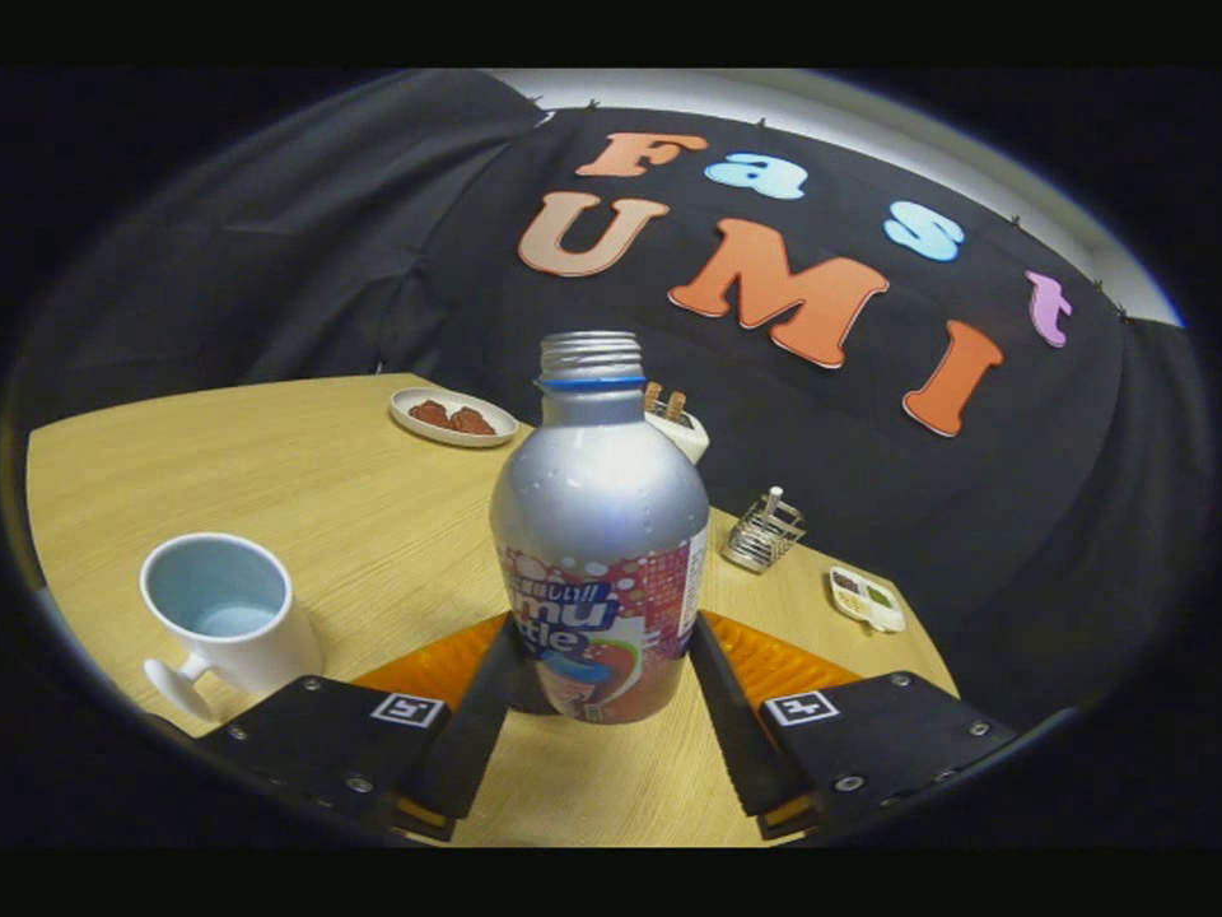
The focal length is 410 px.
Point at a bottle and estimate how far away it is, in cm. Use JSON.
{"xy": [598, 517], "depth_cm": 10.3}
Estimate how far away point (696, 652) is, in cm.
13.4
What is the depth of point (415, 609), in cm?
27.2
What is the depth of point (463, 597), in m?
0.311
